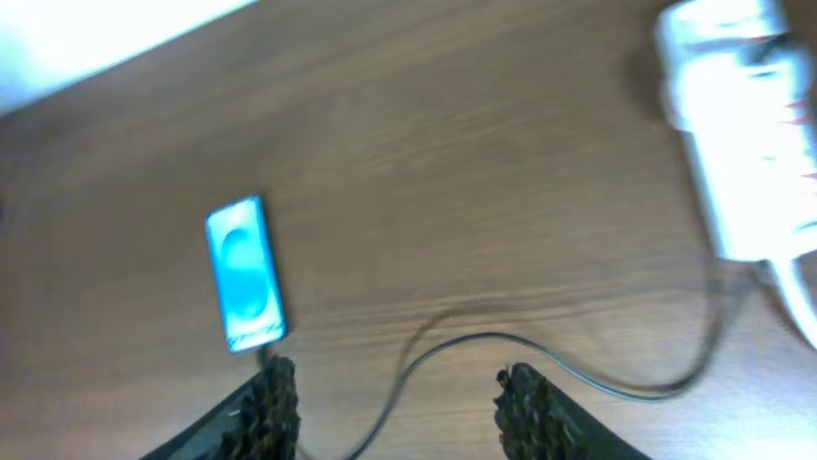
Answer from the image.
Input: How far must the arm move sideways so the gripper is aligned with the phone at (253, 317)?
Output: left by 161 mm
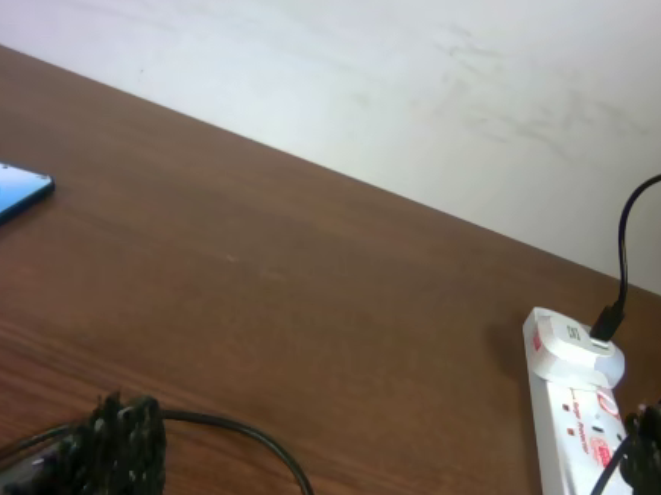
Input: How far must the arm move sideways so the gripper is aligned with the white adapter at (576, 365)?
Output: right by 125 mm
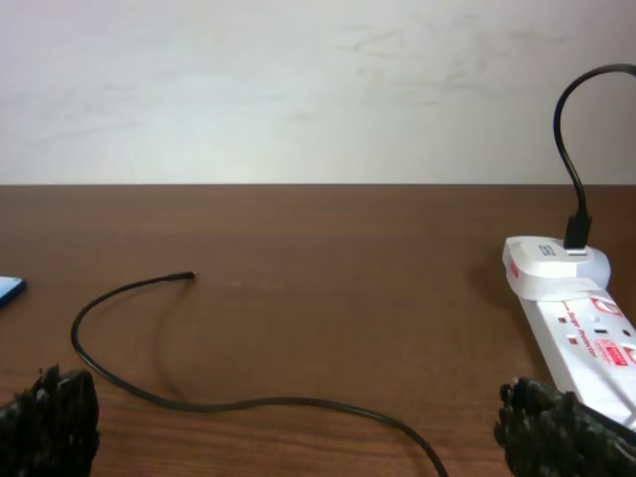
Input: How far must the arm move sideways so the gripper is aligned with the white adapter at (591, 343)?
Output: right by 199 mm
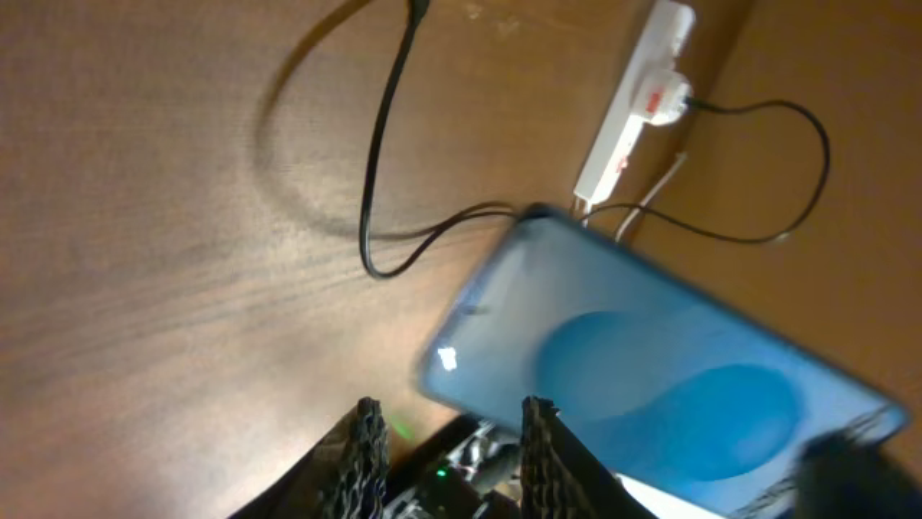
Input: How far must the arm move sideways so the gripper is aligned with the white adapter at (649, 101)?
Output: right by 178 mm
